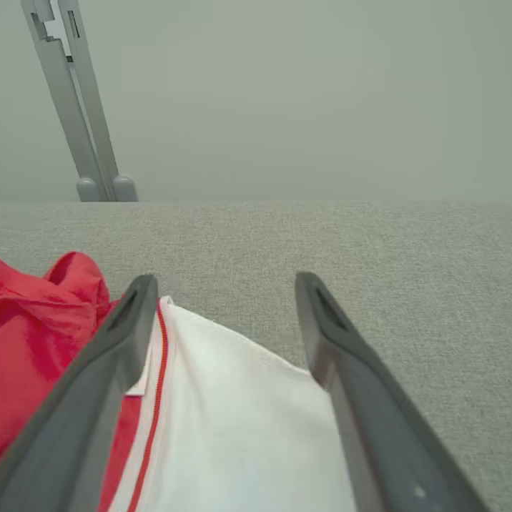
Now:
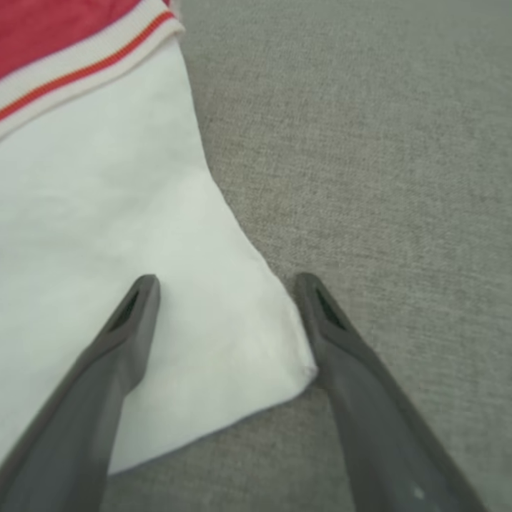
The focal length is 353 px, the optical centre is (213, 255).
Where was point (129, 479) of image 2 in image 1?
out of view
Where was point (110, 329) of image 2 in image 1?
on the gripper
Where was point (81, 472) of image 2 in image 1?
on the gripper
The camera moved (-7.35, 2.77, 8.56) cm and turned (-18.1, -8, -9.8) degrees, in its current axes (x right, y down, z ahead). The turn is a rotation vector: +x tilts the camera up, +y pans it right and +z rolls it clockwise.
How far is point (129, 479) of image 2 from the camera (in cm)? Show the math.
Match in image 1: out of view, so can't triangulate
Estimated depth ≈ 7.8 cm
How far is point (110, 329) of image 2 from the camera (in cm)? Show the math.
Match in image 1: it moves with the camera, so can't triangulate
Estimated depth ≈ 8.4 cm
